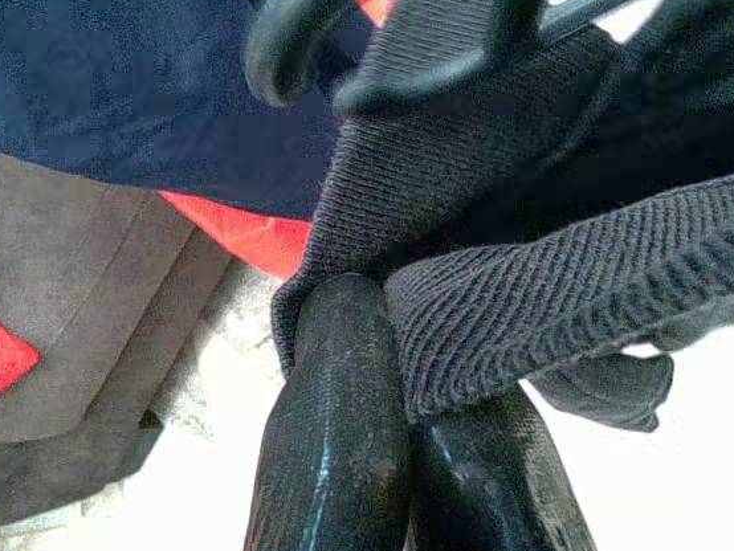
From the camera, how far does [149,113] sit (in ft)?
0.805

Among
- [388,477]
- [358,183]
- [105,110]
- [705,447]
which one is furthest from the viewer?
[705,447]

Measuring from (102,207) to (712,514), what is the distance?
744 mm

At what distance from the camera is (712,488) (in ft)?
1.851

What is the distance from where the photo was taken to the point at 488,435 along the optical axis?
2.32 inches

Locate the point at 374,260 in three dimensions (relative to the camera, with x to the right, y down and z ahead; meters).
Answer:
(0.001, -0.003, 0.093)

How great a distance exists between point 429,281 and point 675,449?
0.630 m

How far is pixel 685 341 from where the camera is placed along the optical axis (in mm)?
97

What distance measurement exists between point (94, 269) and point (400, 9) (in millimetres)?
656

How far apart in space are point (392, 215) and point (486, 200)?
18mm

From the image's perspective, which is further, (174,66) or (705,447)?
(705,447)

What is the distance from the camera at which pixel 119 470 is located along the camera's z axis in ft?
3.031

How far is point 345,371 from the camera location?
2.42 inches

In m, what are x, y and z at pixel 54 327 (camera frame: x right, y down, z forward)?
(-0.383, 0.064, 0.641)

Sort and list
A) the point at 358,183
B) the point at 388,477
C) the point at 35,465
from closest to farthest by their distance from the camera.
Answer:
the point at 388,477
the point at 358,183
the point at 35,465

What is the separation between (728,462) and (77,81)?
0.659 meters

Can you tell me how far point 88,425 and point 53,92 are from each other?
0.721 m

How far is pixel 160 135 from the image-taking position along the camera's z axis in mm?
256

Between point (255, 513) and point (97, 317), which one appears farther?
point (97, 317)

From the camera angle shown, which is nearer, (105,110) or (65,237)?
(105,110)

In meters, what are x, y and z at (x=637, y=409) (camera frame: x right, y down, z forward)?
(0.055, 0.027, 0.111)

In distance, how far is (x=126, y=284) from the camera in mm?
683

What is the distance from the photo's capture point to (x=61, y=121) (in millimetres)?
229
